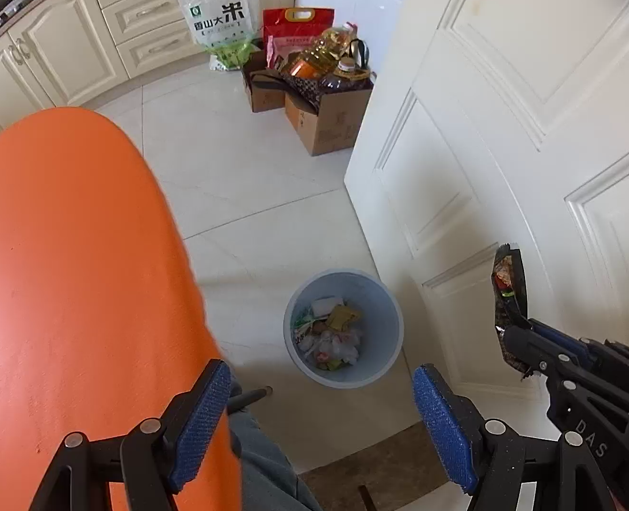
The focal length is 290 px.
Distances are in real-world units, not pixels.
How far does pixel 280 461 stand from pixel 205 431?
0.360 metres

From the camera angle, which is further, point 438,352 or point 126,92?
point 126,92

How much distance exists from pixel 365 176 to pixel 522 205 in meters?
0.550

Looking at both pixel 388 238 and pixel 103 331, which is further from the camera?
pixel 388 238

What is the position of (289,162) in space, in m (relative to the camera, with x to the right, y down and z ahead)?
(-0.088, -0.336, 1.050)

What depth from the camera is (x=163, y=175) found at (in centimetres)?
100.7

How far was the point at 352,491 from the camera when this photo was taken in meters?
0.701

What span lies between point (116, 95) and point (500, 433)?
5.729ft

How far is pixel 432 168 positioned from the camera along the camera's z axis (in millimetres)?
519

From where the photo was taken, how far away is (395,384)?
83.5 centimetres

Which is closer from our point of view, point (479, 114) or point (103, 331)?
point (103, 331)

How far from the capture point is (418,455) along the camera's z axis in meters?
0.747

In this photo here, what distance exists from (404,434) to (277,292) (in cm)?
58.9

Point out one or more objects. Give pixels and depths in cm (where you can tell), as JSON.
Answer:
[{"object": "wrapper", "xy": [510, 299], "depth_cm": 15.6}, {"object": "table", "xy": [57, 289]}, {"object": "door", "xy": [533, 145], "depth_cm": 27.4}, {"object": "bin", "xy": [386, 322], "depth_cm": 67.4}]

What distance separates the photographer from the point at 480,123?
35.4cm

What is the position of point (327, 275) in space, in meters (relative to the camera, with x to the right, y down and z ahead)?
(0.028, 0.042, 0.637)

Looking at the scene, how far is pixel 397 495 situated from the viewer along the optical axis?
695 millimetres

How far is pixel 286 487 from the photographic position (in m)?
0.328
